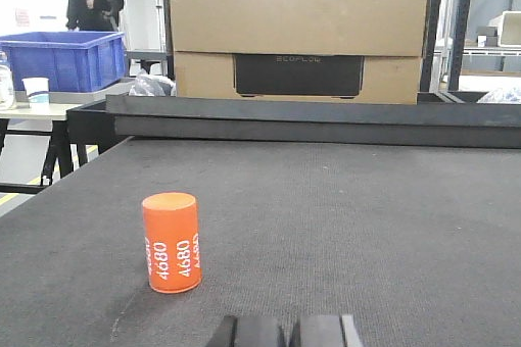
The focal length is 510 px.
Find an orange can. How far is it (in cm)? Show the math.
Position in the image: (172, 243)
Edges: (169, 192), (175, 293)
Size in pixels = sqrt((175 - 169)^2 + (293 - 192)^2) = 101 px
Real size ≈ 8.8 cm
Depth = focal length * real size / size in pixels = 510 * 8.8 / 101 = 44.4 cm
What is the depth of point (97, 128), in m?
1.364
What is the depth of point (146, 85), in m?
1.467
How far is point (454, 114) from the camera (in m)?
0.922
